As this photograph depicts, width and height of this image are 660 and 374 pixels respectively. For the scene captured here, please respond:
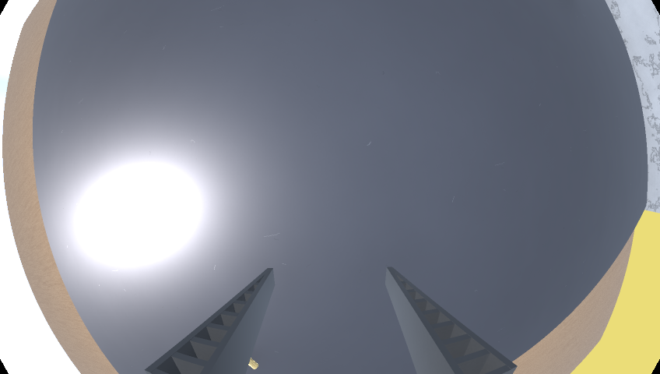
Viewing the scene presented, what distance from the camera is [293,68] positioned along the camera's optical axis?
0.399 ft

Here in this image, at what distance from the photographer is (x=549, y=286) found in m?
0.148

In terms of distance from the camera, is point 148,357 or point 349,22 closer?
point 349,22

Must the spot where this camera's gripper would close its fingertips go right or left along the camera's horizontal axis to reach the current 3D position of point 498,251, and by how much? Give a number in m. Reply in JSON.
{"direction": "right", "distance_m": 0.128}

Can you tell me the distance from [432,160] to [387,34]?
84 millimetres

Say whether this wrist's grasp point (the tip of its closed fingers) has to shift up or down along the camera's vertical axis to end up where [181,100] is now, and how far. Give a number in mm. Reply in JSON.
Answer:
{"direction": "up", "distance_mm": 108}

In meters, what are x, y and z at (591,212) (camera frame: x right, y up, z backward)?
(0.304, -0.029, -0.143)

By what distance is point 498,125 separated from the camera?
12.9cm

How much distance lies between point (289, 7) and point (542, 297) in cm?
34.1

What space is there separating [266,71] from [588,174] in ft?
1.069

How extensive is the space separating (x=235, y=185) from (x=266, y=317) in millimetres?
91

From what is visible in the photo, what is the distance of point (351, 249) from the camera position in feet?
0.438

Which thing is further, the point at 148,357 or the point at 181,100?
the point at 148,357

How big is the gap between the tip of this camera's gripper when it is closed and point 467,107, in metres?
0.138

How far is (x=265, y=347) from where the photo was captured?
0.460 feet

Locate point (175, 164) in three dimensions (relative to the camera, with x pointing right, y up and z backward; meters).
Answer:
(-0.098, 0.014, -0.125)

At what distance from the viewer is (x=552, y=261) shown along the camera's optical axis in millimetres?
144

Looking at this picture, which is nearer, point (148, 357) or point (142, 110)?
point (142, 110)

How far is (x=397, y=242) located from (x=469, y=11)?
0.183m

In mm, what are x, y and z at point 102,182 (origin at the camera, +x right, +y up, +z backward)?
(-184, 3, -123)

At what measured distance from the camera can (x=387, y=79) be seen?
0.407 feet

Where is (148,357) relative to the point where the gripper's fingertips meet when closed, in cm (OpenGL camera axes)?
(-19.1, -12.7, -1.6)

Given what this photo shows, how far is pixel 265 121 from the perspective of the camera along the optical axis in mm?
124

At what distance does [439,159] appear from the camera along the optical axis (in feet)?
0.426

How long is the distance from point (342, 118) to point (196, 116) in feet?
0.293
